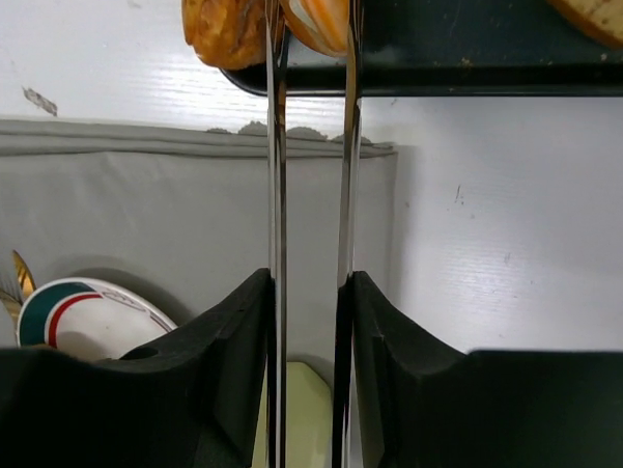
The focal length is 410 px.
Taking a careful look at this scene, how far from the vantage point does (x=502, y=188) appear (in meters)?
0.253

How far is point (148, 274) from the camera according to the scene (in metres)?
0.346

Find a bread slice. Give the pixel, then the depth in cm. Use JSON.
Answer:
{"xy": [600, 1], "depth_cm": 18.5}

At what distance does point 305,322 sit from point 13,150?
268mm

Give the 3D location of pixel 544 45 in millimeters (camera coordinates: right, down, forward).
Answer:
(130, -105, 217)

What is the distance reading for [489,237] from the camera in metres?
0.266

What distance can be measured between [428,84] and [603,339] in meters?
0.212

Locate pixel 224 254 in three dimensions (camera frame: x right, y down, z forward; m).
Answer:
(-0.067, 0.016, 0.317)

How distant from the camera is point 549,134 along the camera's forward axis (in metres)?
0.234

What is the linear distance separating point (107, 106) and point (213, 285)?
0.158m

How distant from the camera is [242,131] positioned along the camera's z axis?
0.937 feet

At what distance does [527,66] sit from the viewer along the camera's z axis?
0.732ft

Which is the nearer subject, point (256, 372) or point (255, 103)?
point (256, 372)

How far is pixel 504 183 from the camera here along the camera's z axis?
25.1cm

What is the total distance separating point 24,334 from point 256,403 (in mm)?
370

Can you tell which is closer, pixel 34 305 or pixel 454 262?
pixel 454 262

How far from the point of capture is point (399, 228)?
281 mm

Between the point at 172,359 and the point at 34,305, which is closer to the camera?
the point at 172,359

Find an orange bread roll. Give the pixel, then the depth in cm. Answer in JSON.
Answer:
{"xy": [316, 9], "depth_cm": 17.6}
